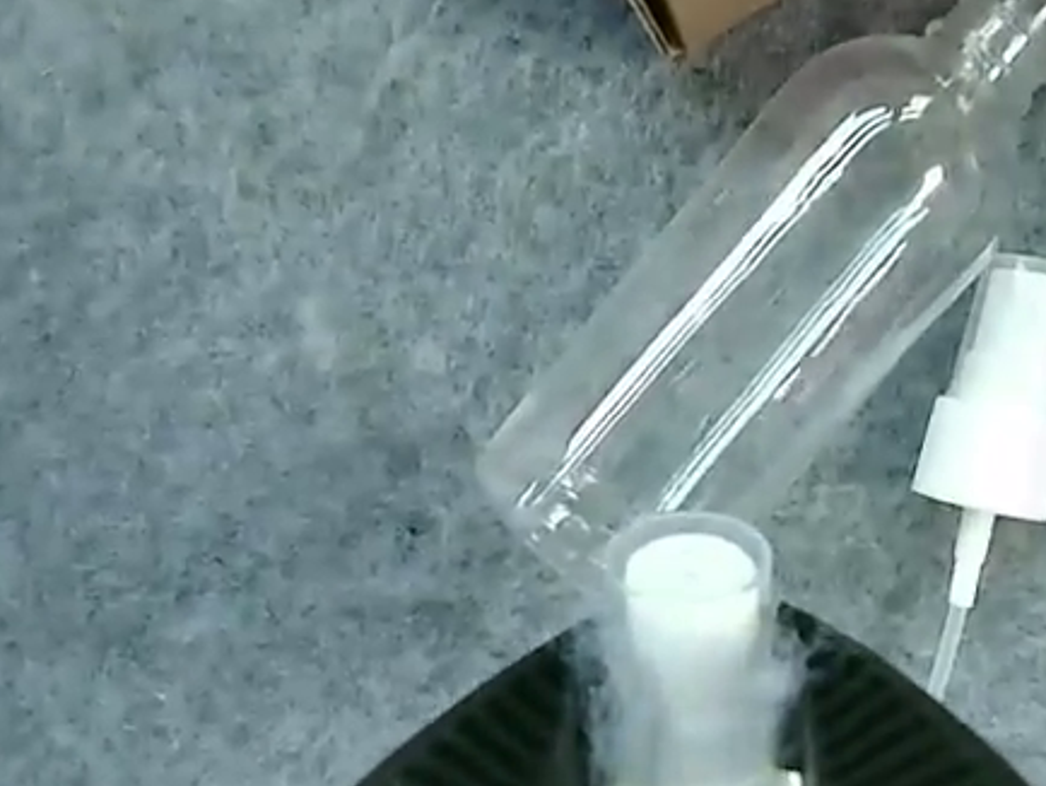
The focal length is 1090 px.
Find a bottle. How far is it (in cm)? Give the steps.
Position in the image: (847, 220)
Endpoints: (699, 190), (895, 362)
Span in pixels = √((895 - 699)² + (362 - 190)²) = 261 px
Actual span ≈ 4.5 cm
Distance from the camera = focal length · actual span / span in pixels = 1090 · 4.5 / 261 = 18.8 cm
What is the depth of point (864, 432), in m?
0.192
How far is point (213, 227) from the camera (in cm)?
20.2
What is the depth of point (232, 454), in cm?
20.7
